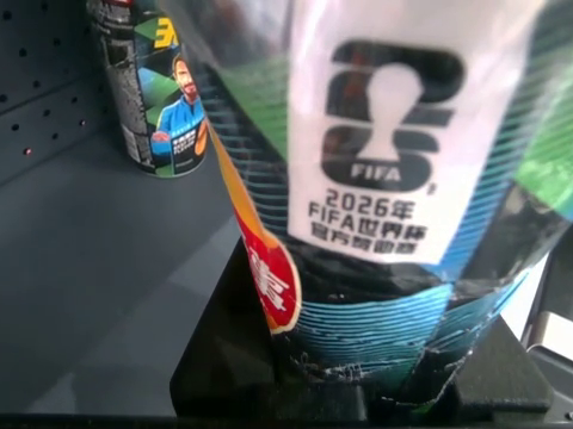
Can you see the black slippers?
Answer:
No
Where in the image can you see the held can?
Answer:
(401, 178)
